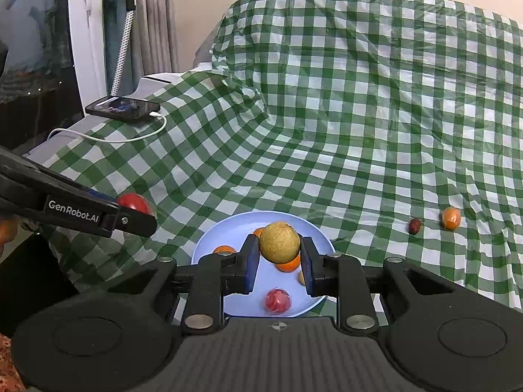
- required jaw opening for the yellow fruit located at column 279, row 242: 2.0 cm
- more remote of the cloth located at column 356, row 110 and the red fruit located at column 277, row 302: the cloth
